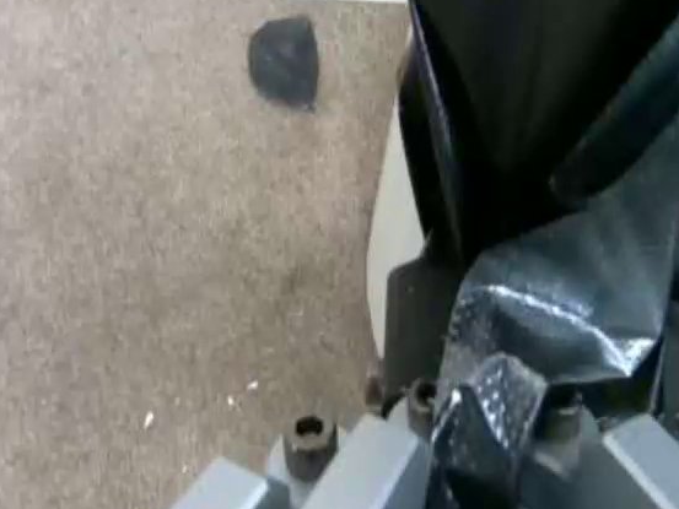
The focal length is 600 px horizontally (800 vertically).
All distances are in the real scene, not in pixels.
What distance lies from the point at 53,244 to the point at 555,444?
0.352m

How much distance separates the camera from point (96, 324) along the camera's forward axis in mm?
369

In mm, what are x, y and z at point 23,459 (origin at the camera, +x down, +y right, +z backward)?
(84, -171, -343)

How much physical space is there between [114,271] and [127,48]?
0.406ft

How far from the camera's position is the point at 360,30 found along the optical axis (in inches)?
18.15

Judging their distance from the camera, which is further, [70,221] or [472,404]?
[70,221]

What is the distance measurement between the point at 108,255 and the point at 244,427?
11.7cm

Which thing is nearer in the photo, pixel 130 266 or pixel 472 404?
pixel 472 404

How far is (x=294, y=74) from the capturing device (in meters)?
0.441

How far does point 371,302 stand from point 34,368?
0.196 m

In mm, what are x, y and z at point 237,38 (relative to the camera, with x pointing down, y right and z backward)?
(-117, -73, -443)

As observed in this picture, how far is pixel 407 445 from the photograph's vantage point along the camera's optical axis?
0.092 m

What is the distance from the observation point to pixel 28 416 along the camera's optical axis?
35.0 centimetres

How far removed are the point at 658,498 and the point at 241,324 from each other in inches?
12.74

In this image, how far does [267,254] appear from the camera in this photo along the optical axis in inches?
15.67

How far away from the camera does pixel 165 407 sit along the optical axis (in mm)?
360

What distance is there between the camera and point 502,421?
10.0 cm

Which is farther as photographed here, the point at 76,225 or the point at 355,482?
the point at 76,225

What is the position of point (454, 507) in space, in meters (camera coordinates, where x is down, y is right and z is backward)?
(0.033, 0.020, -0.104)

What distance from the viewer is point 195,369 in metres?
0.369

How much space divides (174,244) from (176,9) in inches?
5.42
